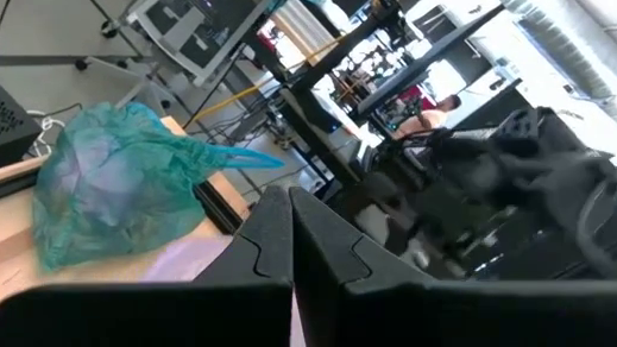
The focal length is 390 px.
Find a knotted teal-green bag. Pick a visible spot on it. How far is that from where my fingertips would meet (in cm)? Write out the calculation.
Where the fingertips would meet: pixel (290, 203), depth ~ 11.0 cm
Knotted teal-green bag: pixel (111, 187), depth ~ 52.8 cm
Forward = object depth - fingertip depth = 52.8 - 11.0 = 41.8 cm
Right of the fingertips ~ -20.8 cm
Down from the fingertips ~ 5.0 cm
Distance = sqrt(forward**2 + right**2 + down**2) = sqrt(41.8**2 + (-20.8)**2 + 5.0**2) = 47.0 cm
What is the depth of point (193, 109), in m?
2.990
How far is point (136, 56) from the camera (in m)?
2.931
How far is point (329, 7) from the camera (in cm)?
244.4
